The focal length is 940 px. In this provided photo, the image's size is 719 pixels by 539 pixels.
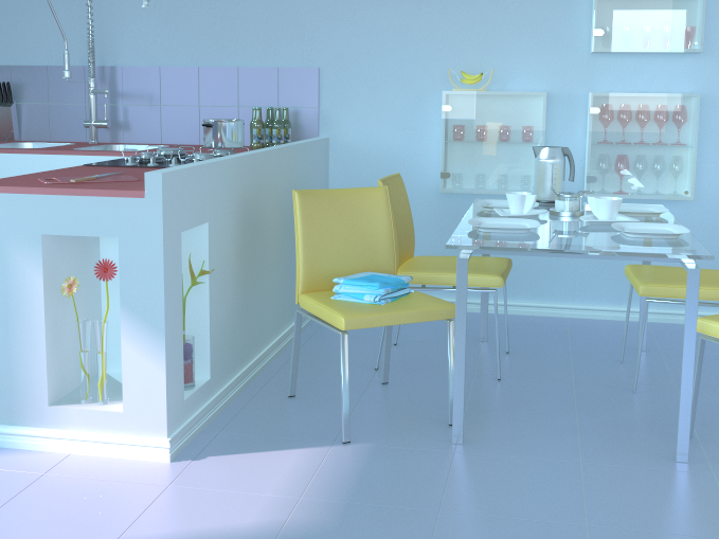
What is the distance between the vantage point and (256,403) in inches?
122

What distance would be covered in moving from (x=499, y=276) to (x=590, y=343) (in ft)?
2.56

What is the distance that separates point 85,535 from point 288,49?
272 cm

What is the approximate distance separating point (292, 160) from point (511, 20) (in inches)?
47.7

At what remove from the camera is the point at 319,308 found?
287 centimetres

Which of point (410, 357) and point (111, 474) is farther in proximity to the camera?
point (410, 357)

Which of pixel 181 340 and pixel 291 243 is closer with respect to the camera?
pixel 181 340

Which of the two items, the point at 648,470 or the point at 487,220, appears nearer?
the point at 648,470

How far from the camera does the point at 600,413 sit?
3.05m

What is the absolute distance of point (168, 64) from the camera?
4470 mm

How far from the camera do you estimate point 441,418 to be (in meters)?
2.98

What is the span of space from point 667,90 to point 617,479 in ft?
6.97

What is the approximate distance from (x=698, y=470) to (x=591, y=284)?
5.73 ft

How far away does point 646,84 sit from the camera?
13.3 ft

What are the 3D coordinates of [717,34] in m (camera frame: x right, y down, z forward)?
(1.53, -1.01, 3.97)

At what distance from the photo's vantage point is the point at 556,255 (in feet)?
8.85

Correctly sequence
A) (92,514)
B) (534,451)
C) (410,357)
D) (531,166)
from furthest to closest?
(531,166) > (410,357) > (534,451) > (92,514)

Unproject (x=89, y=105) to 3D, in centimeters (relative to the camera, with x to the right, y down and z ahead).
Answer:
(-128, -78, 443)

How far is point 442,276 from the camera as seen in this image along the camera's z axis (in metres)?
3.36

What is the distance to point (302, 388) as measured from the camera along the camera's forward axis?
10.7ft

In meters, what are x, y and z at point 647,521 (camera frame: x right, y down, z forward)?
(0.70, 0.61, 2.30)

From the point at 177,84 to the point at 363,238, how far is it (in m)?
1.78

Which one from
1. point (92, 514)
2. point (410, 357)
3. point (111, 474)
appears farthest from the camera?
point (410, 357)
